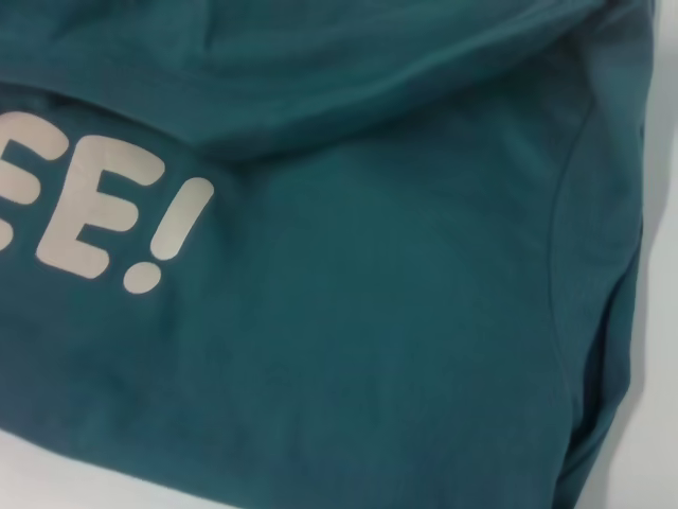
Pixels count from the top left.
**Does the gap between the lens and the spot at 427,228 exceed 0.12 metres? Reply YES or NO.**
YES

**Does the gap between the lens and the spot at 219,253 exceed 0.4 metres? Reply YES or NO.**
NO

**Does the gap between the lens and the spot at 378,244 exceed 0.4 metres? Reply YES or NO.**
NO

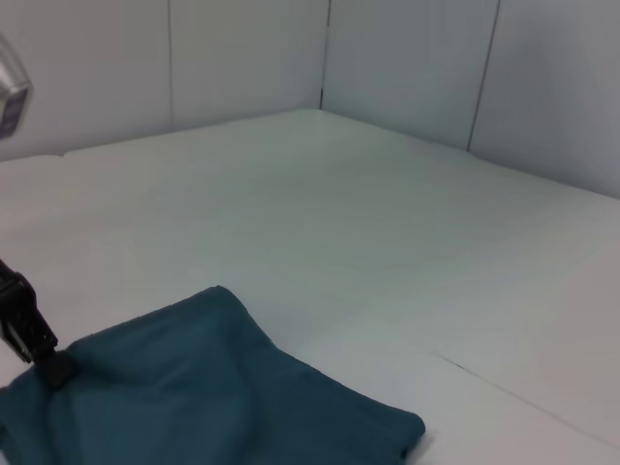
**Does the gap between the lens and the spot at 196,271 exceed 0.3 metres? Reply YES or NO.**
YES

**Does the gap between the lens and the spot at 111,119 exceed 1.6 metres? Reply YES or NO.**
NO

**Does the gap between the lens and the spot at 365,329 exceed 0.3 metres? Reply YES or NO.**
YES

